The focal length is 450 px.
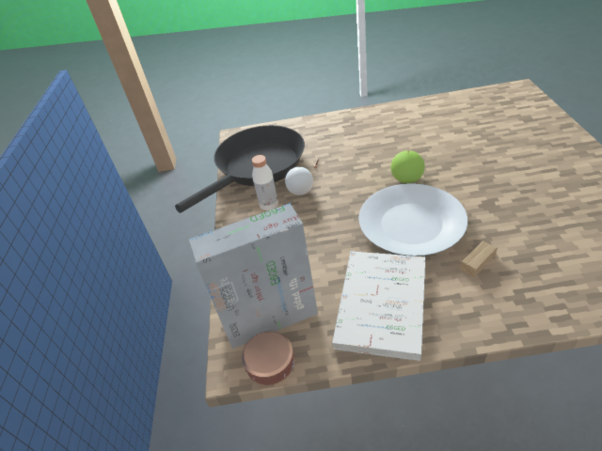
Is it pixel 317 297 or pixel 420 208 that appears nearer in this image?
pixel 317 297

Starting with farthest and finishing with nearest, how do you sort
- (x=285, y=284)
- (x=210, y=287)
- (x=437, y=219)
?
(x=437, y=219)
(x=285, y=284)
(x=210, y=287)

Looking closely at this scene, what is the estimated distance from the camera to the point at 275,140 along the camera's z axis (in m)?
1.262

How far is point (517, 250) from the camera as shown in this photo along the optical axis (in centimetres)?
88.0

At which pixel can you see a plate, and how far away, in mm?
(413, 219), 974 mm

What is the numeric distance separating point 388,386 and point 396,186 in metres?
0.677

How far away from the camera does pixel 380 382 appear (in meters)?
1.388

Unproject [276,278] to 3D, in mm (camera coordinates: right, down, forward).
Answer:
(-40, 86, 727)

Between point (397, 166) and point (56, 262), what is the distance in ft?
2.615

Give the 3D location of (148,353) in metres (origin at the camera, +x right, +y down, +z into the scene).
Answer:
(-0.488, 0.410, 1.440)

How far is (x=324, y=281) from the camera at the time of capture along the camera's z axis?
885 millimetres

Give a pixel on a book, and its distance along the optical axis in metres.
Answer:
[382,305], 0.800 metres

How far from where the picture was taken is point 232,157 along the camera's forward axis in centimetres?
123.9

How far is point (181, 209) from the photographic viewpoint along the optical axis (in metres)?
1.001

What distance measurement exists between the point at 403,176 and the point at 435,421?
732 millimetres

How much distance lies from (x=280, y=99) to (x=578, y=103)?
1652 millimetres

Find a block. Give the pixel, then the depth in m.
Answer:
(478, 258), 0.847 m

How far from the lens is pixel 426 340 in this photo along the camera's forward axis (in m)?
0.763

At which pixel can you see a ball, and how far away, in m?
[299,180], 1.041 m

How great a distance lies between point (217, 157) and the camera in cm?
118.8

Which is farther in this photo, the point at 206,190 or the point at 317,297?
the point at 206,190
